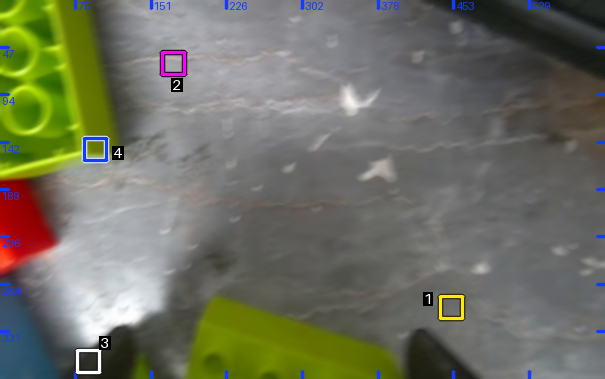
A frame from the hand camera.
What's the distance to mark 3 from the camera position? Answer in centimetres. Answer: 7.6cm
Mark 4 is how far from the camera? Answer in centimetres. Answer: 8.7cm
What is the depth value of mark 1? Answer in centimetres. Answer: 11.7cm
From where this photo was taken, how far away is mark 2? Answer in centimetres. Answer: 10.3cm
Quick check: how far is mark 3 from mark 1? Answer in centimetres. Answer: 11.0cm
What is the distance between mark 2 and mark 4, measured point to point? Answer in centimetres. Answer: 3.7cm
